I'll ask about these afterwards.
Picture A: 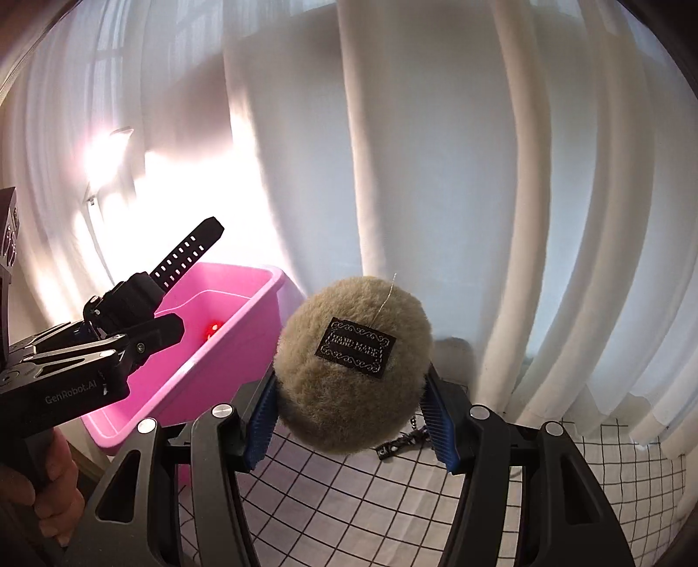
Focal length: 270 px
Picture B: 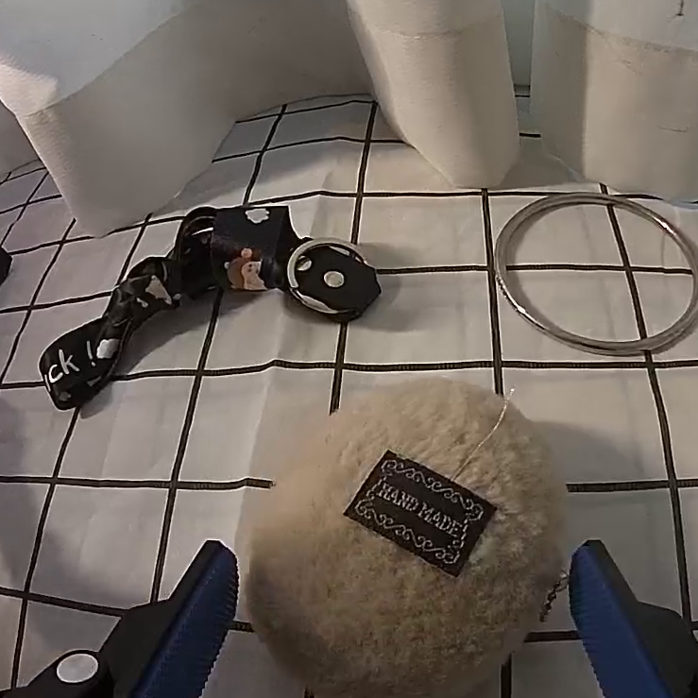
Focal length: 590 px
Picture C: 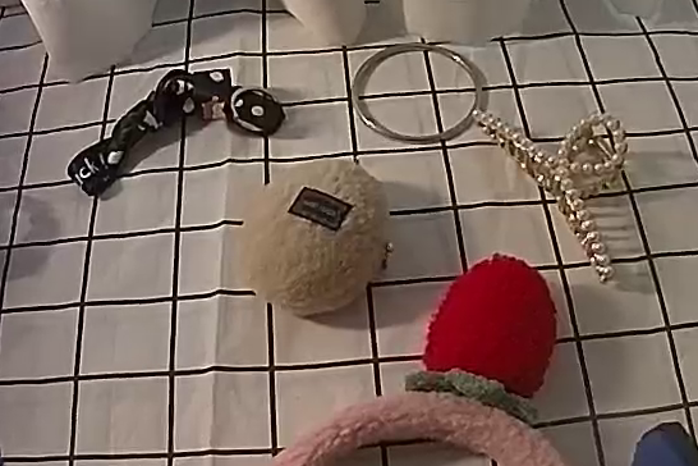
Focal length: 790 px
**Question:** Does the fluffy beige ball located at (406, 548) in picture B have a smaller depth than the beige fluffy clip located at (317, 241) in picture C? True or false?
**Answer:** True.

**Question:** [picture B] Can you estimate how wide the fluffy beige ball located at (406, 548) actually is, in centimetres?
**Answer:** 7.1

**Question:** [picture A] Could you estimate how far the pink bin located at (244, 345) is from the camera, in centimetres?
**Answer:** 33.9

